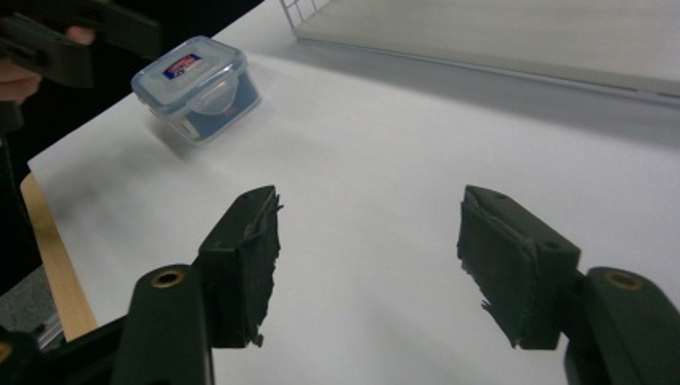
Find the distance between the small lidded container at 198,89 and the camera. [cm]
Depth: 29.6 cm.
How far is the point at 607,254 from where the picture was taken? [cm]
It's roughly 16.2 cm from the lens.
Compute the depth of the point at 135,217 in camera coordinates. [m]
Somewhere near 0.290 m.
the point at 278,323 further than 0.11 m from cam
Yes
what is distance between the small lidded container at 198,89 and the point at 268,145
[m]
approx 0.077 m
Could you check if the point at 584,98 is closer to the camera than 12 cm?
No
